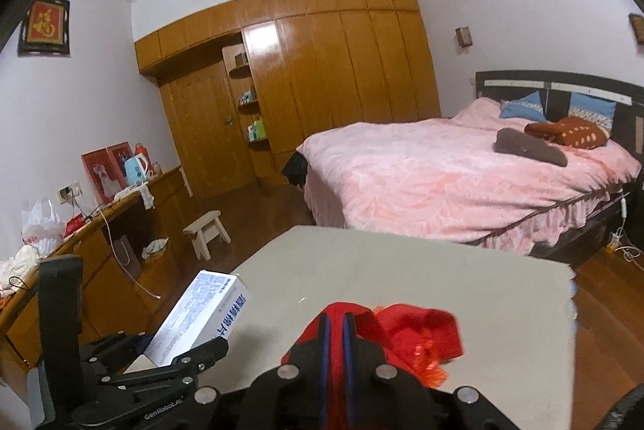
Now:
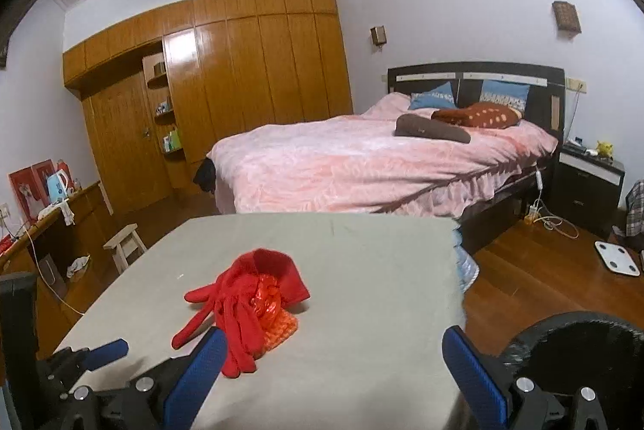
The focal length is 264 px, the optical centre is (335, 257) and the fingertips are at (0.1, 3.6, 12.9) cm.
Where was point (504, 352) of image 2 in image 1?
[604, 419]
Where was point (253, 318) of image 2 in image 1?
[418, 376]
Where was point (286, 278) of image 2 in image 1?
[440, 332]
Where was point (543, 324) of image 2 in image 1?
[634, 393]
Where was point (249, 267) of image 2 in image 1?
[412, 323]
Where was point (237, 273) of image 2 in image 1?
[398, 327]
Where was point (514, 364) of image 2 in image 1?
out of view
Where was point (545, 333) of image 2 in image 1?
[634, 402]
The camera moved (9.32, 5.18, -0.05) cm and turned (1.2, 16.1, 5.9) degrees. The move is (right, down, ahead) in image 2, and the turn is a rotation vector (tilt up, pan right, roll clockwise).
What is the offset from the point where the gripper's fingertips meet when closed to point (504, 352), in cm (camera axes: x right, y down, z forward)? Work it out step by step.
Same point in image 1: (604, 419)
Lens distortion: too large to triangulate
Depth ≈ 16.2 cm
Right of the camera ≈ 12.9 cm
Down from the camera ≈ 7.3 cm
Offset = (right, down, depth) - fingertips = (12.9, 7.3, 16.2) - (0.1, 3.6, 12.9) = (12.8, 3.7, 3.3) cm
Between the fingers? no
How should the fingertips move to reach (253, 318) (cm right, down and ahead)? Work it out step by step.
Same point in image 1: (418, 376)
Lens distortion: too large to triangulate
Depth ≈ 22.0 cm
Right of the camera ≈ -7.2 cm
Down from the camera ≈ 5.4 cm
Offset = (right, down, depth) - fingertips = (-7.2, 5.4, 22.0) - (0.1, 3.6, 12.9) = (-7.3, 1.8, 9.1) cm
Between the fingers? no
